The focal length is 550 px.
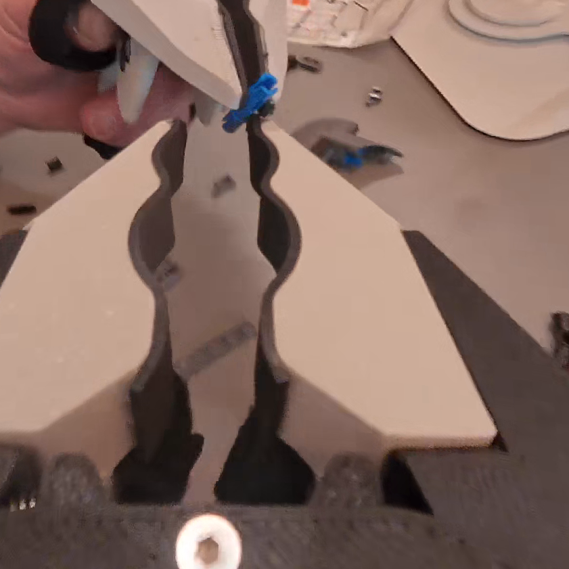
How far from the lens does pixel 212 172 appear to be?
31.8 cm

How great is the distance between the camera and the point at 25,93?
22.4 cm

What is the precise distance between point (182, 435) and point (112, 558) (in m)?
0.192

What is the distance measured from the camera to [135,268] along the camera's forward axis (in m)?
0.085

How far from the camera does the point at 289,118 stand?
0.336m

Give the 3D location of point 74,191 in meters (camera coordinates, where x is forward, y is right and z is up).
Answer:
(0.097, -0.040, 0.018)

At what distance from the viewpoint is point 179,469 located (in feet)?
0.765

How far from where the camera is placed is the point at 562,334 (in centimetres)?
24.2

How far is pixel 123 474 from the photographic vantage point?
0.232 metres

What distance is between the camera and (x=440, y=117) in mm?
323

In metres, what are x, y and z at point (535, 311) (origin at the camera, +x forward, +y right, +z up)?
(0.257, 0.104, -0.007)
